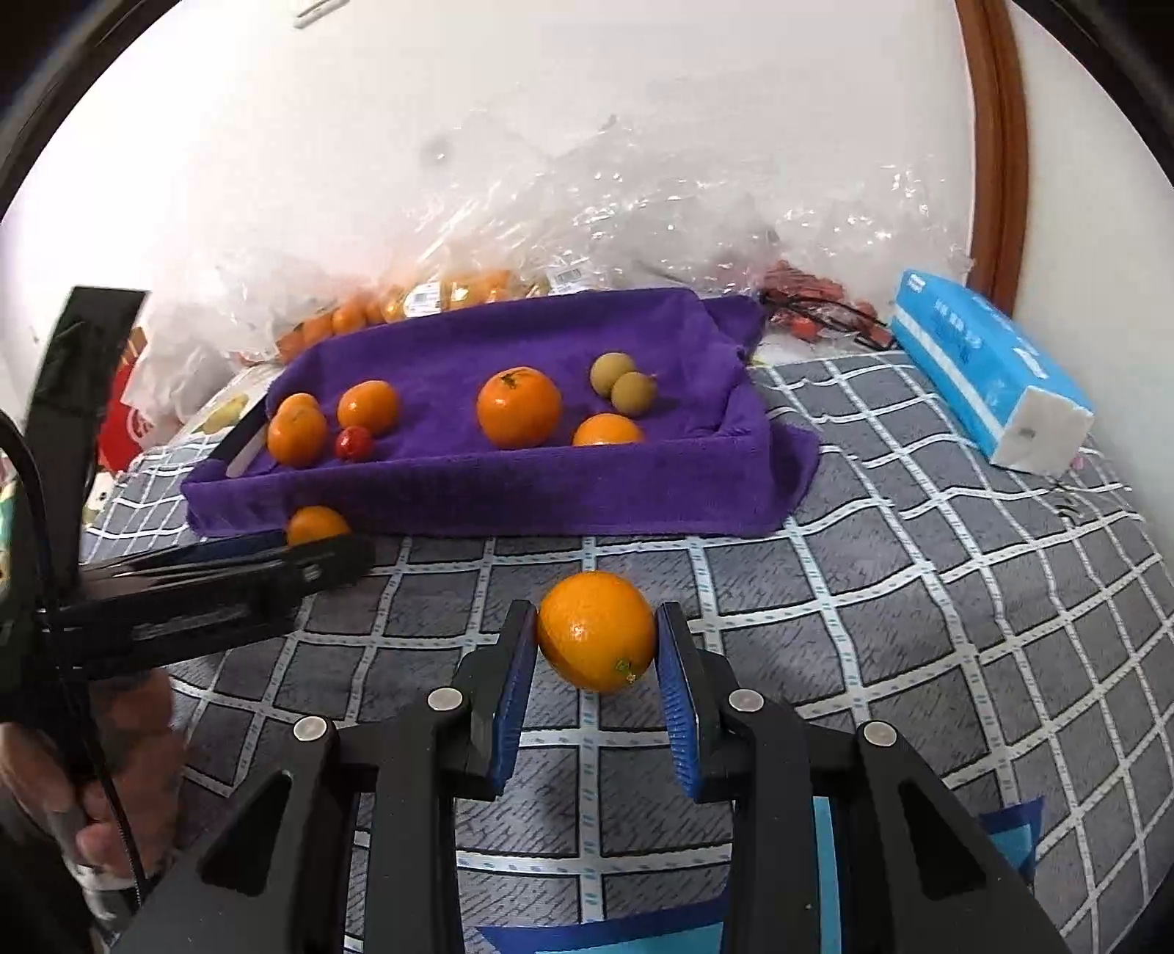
the larger orange at pixel 596,627 est. width	1 inch
camera range to the small red fruit at pixel 352,445	9 inches
